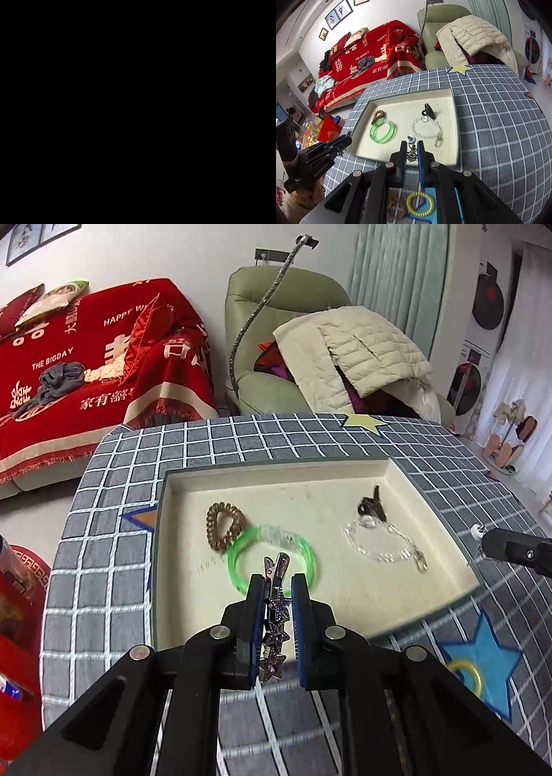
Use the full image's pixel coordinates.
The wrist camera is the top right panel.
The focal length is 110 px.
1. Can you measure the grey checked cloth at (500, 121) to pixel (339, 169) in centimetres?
about 48.9 centimeters
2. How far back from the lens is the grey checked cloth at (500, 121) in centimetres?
about 19.4 centimeters
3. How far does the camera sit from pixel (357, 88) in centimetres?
about 120.2 centimeters
